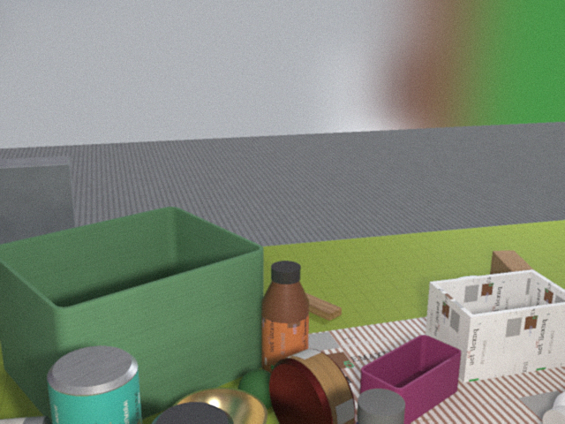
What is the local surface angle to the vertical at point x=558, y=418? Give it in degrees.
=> 1°
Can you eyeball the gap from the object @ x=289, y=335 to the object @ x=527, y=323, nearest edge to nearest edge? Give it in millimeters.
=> 153 mm
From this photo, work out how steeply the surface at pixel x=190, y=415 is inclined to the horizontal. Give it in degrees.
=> 0°
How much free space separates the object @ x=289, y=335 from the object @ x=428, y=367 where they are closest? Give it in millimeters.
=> 67 mm
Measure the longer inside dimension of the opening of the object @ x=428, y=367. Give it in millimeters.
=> 100 mm
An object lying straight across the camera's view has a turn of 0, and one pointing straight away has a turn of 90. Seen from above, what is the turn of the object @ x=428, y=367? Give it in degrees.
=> 43°
